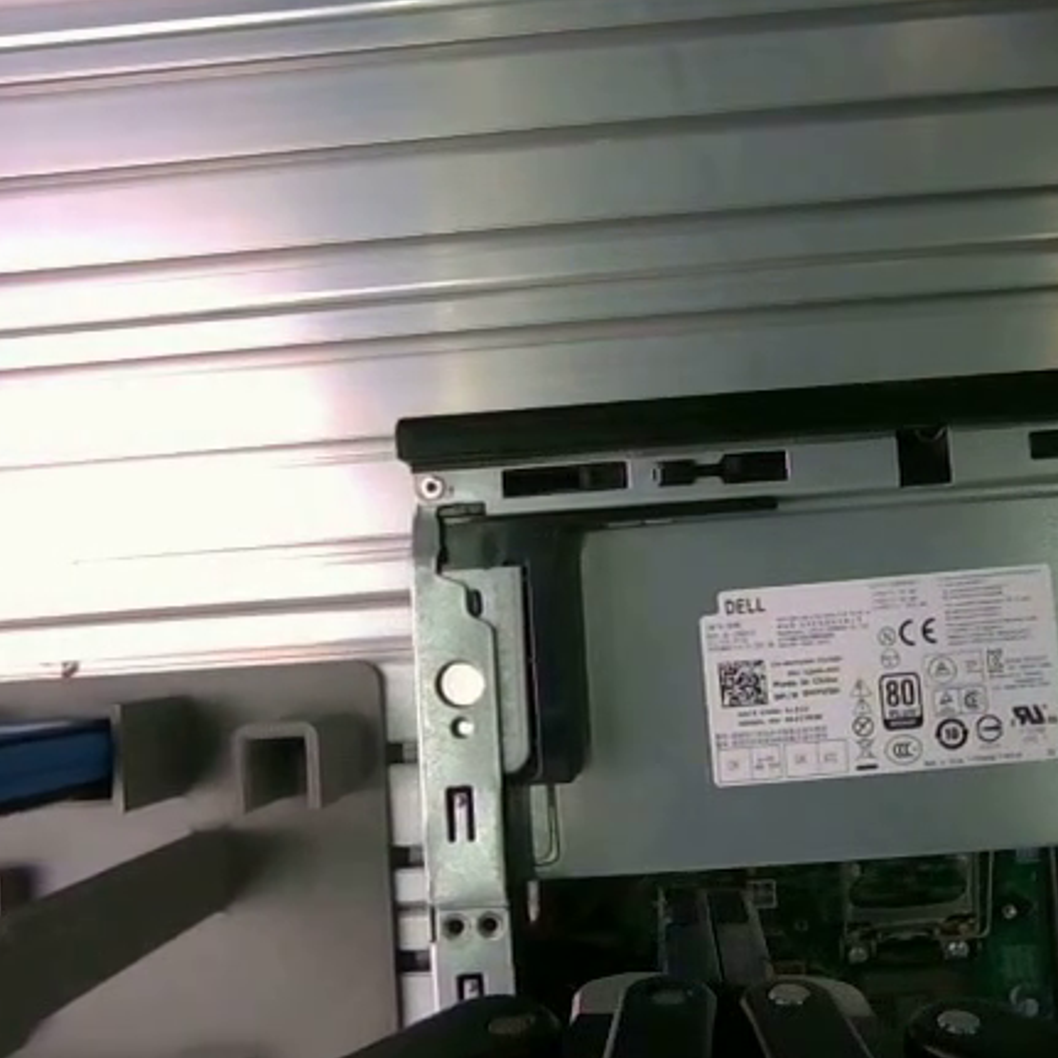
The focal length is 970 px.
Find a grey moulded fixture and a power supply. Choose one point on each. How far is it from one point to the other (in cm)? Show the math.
Grey moulded fixture: pixel (234, 870), depth ≈ 36.9 cm
Power supply: pixel (845, 698), depth ≈ 21.2 cm
Offset in the image plane ≈ 22.0 cm
Depth offset = 36.9 - 21.2 = 15.7 cm
Straight-line distance = sqrt(offset in the image plane^2 + depth offset^2) = sqrt(22.0^2 + 15.7^2) = 27.0 cm
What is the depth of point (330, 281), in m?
0.387
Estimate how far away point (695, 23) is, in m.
0.387
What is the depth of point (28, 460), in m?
0.388
